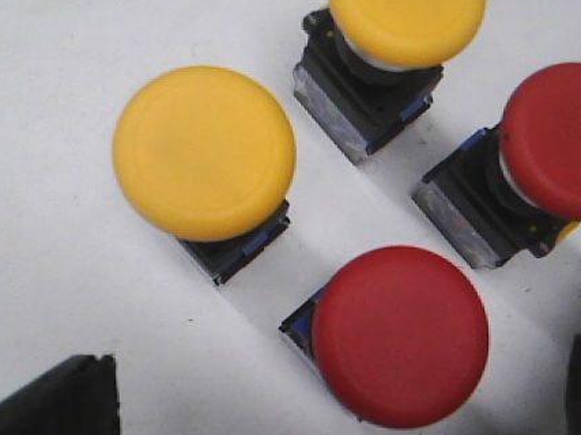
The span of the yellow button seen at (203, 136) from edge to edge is 3.8 centimeters.
